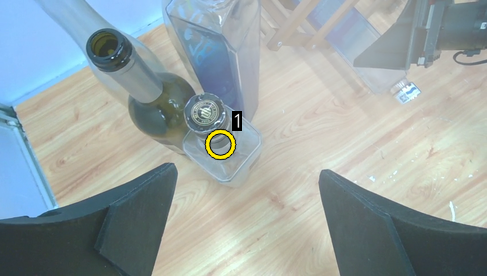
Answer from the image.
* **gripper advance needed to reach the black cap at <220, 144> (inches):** 1.6
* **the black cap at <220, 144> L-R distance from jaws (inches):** left: 0.8
